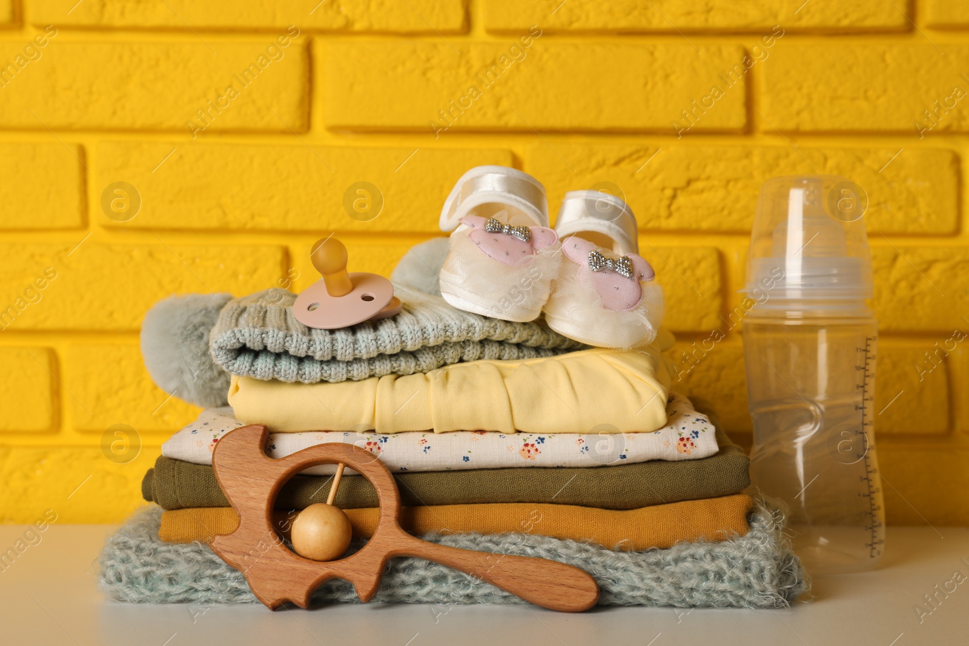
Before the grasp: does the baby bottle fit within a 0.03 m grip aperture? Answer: No.
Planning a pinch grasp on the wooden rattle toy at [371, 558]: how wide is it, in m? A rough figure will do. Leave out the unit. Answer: 0.07
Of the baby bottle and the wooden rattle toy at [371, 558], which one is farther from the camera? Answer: baby bottle
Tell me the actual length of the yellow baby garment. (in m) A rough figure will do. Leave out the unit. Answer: 0.19
